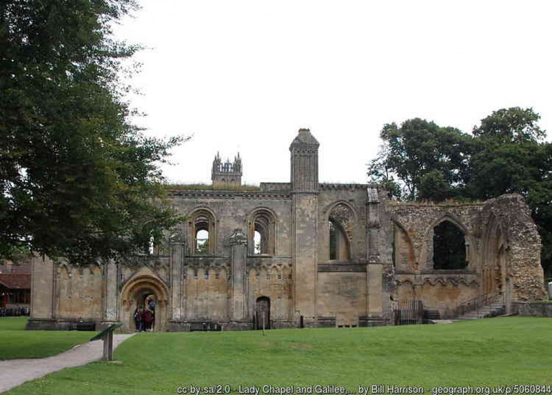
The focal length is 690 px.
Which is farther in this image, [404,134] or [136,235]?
[404,134]

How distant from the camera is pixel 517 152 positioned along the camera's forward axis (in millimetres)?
46125

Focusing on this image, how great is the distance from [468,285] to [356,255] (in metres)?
7.13

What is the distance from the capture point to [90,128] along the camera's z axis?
17.0 metres

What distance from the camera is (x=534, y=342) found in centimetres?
2105

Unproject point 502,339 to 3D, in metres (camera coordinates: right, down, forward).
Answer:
(7.13, 4.46, 21.67)

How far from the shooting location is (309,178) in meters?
39.4

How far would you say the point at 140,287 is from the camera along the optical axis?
3794cm

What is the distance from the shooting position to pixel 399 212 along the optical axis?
42.1 metres

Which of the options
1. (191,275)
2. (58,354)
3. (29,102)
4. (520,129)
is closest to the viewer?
(29,102)

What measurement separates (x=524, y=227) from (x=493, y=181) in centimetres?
1279

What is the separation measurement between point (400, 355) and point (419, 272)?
22.2 metres

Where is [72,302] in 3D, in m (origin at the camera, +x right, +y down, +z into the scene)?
(-10.97, 5.66, 37.06)

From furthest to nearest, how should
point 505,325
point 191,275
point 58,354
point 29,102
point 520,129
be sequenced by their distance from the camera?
point 520,129, point 191,275, point 505,325, point 58,354, point 29,102

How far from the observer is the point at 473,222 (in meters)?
41.5

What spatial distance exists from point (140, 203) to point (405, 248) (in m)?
23.7

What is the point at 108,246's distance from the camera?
22.8 m

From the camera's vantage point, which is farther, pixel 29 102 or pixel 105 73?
pixel 105 73

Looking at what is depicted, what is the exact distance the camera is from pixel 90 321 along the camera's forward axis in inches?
1451

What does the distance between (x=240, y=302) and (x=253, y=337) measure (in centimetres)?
1427

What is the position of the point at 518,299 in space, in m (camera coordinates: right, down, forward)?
(11.99, 5.01, 34.06)

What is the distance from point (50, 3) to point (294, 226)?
945 inches

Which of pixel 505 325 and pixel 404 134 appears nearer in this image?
pixel 505 325
